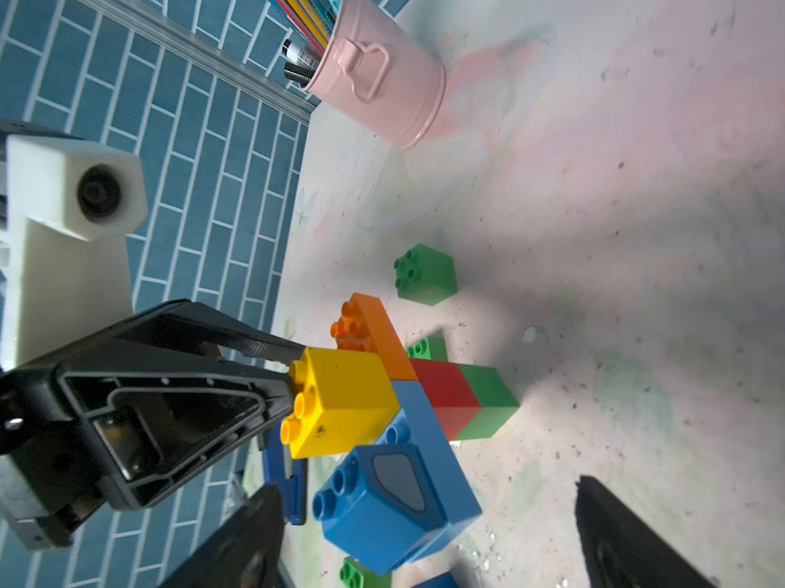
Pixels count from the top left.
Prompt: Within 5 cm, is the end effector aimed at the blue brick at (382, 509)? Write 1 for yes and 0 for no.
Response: 1

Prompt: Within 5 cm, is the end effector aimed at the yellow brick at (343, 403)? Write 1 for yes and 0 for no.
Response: 1

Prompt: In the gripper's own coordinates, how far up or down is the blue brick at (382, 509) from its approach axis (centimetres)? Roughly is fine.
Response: down 2

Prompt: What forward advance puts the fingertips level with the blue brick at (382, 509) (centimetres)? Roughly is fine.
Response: 1

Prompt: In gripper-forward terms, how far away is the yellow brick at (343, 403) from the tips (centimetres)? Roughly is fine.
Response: 4

